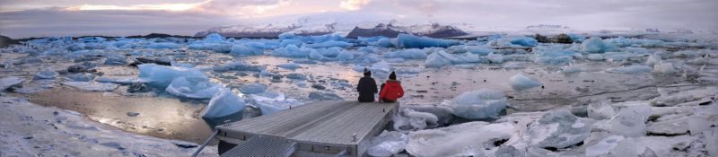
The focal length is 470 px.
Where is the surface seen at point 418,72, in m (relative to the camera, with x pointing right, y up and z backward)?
(2.17, 0.23, -17.08)

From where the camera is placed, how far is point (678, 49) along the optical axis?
35.9m

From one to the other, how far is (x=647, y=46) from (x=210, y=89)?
4317 cm

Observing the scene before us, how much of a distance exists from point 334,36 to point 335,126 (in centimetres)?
4063

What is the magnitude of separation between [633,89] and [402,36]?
24.6 m

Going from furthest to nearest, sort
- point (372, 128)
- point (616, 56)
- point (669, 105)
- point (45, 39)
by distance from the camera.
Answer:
point (45, 39) → point (616, 56) → point (669, 105) → point (372, 128)

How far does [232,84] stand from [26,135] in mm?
6610

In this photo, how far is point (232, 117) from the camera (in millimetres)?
8141

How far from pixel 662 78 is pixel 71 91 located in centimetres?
1622

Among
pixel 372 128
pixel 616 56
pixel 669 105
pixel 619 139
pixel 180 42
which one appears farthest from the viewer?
pixel 180 42

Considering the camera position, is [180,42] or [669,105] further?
[180,42]

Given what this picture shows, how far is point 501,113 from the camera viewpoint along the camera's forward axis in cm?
853

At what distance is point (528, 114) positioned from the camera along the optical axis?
7934 mm

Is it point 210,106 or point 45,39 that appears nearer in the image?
point 210,106

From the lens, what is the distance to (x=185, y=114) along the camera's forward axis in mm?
8516

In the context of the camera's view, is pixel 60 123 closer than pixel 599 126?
No

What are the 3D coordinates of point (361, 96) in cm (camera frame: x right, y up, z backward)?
(4, -31, -802)

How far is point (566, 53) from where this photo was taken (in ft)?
87.1

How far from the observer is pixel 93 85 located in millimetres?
12344

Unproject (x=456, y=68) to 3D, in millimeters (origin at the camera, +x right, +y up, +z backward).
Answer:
(3940, 399, -19031)

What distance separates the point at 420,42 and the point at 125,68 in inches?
898

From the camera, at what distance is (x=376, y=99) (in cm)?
1034

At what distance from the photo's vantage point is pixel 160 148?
6043mm
